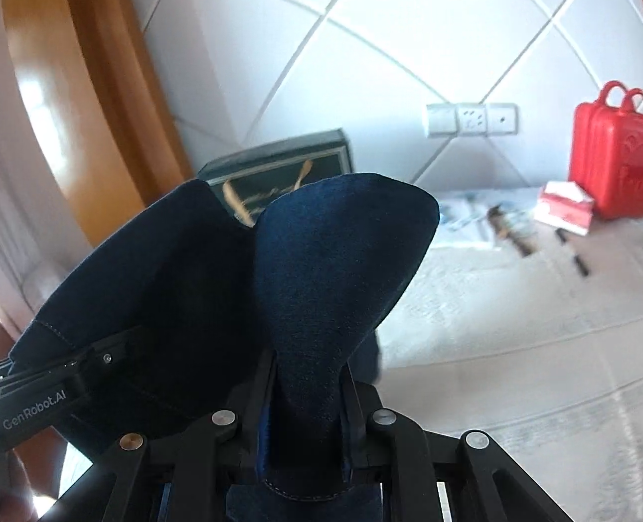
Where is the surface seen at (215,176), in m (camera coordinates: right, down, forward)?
(-0.180, -0.148, 0.490)

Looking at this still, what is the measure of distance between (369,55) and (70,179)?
840 mm

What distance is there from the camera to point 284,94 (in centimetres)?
62.9

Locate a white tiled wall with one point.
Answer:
[360, 37]

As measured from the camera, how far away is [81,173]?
2.017 feet

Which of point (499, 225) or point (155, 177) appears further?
point (155, 177)

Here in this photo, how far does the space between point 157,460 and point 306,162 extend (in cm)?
47.5

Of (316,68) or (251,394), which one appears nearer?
(251,394)

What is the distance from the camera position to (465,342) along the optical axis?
0.308m

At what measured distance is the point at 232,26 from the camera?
51.5cm

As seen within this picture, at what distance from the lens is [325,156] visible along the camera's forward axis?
18.81 inches

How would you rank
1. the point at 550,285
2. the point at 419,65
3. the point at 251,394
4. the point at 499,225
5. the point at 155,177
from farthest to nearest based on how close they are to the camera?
the point at 155,177
the point at 419,65
the point at 499,225
the point at 550,285
the point at 251,394

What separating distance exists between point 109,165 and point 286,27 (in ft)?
1.767

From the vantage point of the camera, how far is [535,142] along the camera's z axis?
0.622 metres

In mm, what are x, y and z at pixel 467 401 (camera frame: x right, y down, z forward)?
(147, 136, 254)

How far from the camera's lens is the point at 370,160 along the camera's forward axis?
721 mm

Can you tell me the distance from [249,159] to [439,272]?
35.6 centimetres

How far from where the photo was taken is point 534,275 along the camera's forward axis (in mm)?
354
